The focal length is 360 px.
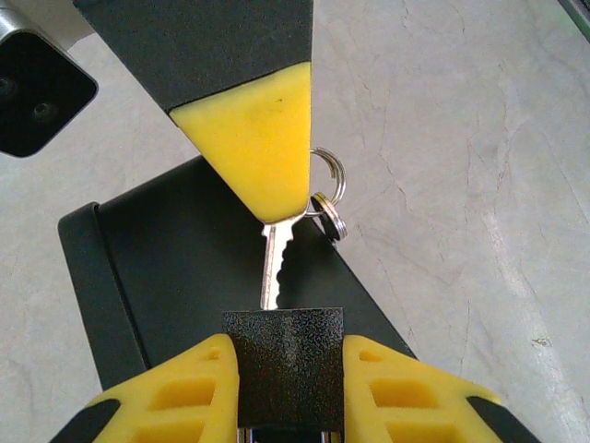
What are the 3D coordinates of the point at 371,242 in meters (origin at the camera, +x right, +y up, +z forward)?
(0.071, -0.017, 0.311)

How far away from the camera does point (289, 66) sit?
81mm

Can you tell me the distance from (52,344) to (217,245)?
26.6 centimetres

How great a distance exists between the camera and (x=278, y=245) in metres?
0.104

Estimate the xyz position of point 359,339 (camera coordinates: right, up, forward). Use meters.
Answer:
(0.015, -0.026, 0.081)

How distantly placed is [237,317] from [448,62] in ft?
1.379

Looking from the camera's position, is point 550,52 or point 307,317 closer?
point 307,317

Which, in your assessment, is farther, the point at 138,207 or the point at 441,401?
the point at 138,207

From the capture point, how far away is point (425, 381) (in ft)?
0.221

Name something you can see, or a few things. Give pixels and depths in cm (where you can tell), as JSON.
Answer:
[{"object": "padlock", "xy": [283, 360], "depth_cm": 7.7}, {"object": "small key rings", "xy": [328, 213]}]

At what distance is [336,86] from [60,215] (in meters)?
0.326

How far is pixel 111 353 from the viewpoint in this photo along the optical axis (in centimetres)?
11.1

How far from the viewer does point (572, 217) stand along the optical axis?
0.979ft

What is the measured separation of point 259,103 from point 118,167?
35.8cm

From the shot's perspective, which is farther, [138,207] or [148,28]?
[138,207]

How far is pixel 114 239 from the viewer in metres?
0.132

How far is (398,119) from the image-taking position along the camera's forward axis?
0.372m

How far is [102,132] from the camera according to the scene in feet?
1.377
